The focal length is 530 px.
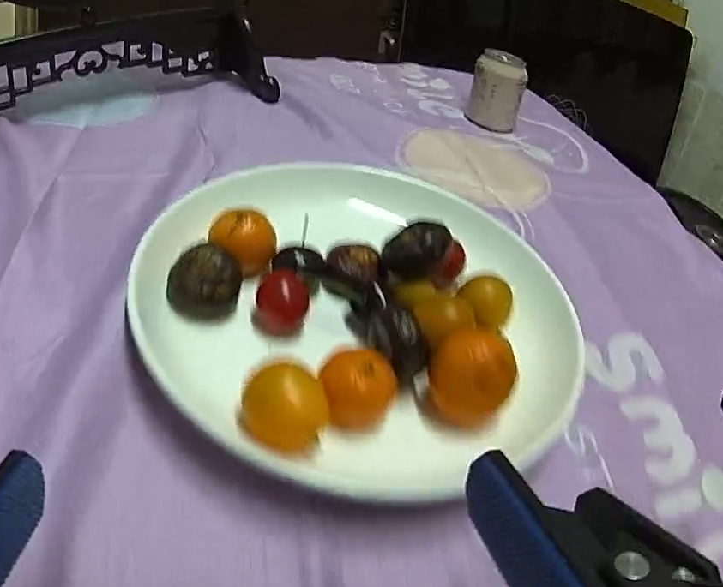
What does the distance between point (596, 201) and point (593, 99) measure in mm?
1067

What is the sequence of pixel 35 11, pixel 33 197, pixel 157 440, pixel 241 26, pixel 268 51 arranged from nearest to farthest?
pixel 157 440 < pixel 33 197 < pixel 241 26 < pixel 35 11 < pixel 268 51

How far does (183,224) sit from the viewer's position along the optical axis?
30.0 cm

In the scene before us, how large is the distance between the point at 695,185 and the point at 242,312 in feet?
5.64

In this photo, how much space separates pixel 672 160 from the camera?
4.974 feet

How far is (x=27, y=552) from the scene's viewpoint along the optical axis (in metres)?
0.16

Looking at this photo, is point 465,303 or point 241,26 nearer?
point 465,303

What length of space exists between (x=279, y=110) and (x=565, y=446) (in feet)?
1.44

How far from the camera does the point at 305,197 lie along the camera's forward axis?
0.36m

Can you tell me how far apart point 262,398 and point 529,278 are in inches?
7.95

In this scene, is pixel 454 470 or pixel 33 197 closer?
pixel 454 470

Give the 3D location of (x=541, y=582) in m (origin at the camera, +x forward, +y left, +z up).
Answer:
(0.079, -0.034, -0.049)

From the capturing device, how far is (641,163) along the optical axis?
150.9 cm

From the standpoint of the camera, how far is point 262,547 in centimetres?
19.5

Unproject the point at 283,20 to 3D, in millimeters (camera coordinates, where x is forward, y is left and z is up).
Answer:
(1113, 157, 642)

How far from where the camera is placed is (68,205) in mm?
343

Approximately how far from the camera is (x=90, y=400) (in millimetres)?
219

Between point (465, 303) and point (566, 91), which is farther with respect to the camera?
point (566, 91)

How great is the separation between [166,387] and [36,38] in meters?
0.42

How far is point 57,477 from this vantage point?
0.610 feet

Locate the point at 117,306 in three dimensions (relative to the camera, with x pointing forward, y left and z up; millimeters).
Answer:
(263, 131, -7)

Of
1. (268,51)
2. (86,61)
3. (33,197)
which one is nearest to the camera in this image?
(33,197)

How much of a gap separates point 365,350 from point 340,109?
397 mm
